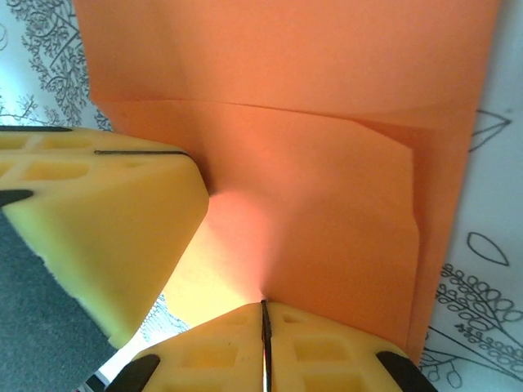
Straight-line range from the fingertips to the paper at pixel <327, 205>: 2 inches.
